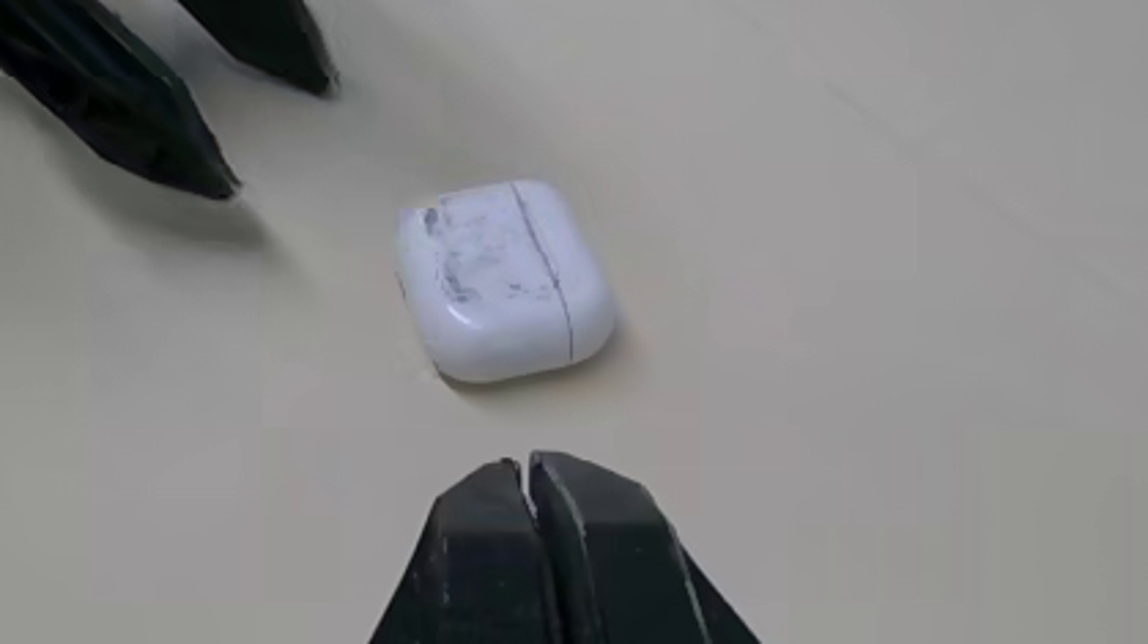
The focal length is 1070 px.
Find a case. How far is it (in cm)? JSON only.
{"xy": [502, 280], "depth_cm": 23.9}
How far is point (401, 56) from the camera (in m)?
0.31
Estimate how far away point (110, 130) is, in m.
0.25
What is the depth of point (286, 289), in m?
0.25
